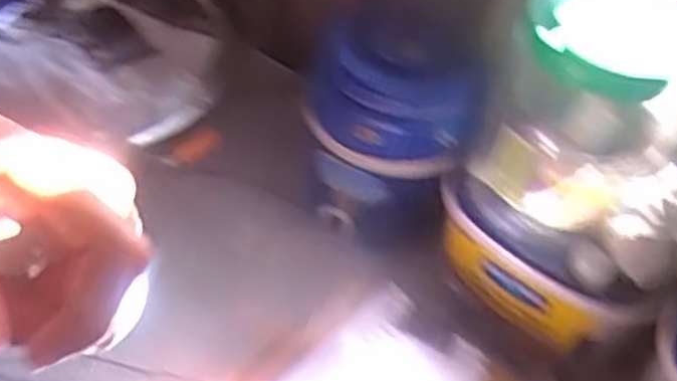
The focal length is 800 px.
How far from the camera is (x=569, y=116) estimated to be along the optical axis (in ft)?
2.425

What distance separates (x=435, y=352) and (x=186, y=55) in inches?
18.97

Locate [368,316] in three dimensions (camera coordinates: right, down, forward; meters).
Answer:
(0.028, 0.117, 0.747)

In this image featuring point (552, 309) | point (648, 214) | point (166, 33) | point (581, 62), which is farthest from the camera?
point (166, 33)

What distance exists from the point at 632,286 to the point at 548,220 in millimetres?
84

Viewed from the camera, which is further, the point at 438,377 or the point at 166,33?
the point at 166,33

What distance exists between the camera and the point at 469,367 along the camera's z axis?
70.9 centimetres

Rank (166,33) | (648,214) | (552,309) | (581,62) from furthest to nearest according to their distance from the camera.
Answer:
1. (166,33)
2. (552,309)
3. (648,214)
4. (581,62)

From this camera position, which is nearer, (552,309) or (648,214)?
(648,214)

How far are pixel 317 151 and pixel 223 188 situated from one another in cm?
18.8

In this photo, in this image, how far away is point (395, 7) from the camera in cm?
84.5

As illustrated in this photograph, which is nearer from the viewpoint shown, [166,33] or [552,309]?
[552,309]

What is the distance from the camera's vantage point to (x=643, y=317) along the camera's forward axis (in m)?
0.658

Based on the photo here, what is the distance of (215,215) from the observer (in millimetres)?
922

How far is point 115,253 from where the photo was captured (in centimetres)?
22.7

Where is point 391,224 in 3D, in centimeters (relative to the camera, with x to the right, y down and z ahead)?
(5.7, 3.7, 86.4)

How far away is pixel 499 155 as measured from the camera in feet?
2.156

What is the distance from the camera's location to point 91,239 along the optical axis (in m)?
0.229

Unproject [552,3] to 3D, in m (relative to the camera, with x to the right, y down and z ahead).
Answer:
(0.170, -0.149, 0.636)

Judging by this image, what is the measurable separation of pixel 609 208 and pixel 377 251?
0.276m

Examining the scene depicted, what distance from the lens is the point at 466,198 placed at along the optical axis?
0.720m

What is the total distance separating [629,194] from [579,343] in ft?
0.569

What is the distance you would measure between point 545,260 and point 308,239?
11.28 inches
